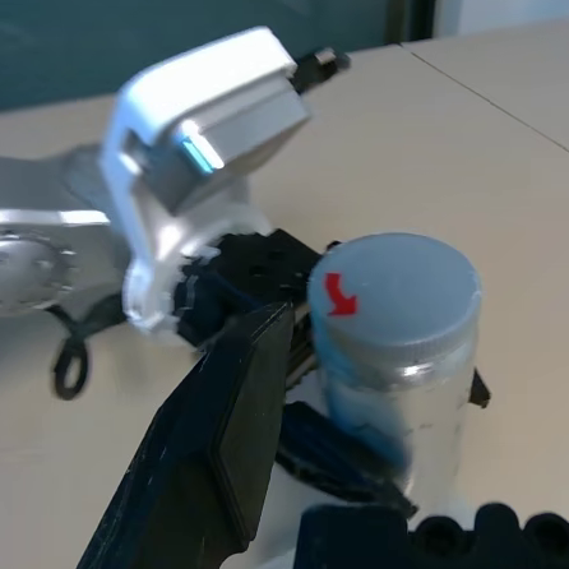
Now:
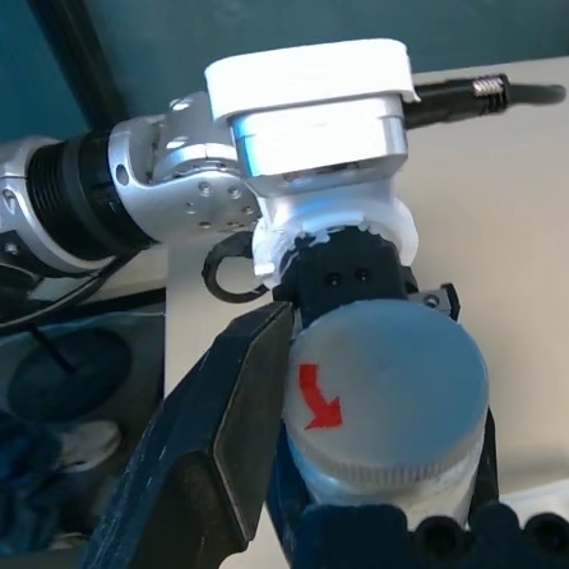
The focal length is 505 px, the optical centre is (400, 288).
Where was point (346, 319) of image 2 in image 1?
moved
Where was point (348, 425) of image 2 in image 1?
moved
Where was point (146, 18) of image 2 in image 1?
out of view
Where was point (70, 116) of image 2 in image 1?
out of view
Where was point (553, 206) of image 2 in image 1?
[386, 191]
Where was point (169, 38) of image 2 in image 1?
out of view
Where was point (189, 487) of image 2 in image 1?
on the gripper
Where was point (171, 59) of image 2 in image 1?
out of view
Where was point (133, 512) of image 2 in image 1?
on the gripper
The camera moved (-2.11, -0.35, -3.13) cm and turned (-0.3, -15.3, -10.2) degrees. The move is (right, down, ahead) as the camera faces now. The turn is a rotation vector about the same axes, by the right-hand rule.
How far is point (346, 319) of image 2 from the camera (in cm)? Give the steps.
Match in image 1: it moved, so can't triangulate
Depth by eye ≈ 13.5 cm
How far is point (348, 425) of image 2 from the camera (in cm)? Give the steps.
Match in image 1: it moved, so can't triangulate
Depth by eye ≈ 11.6 cm
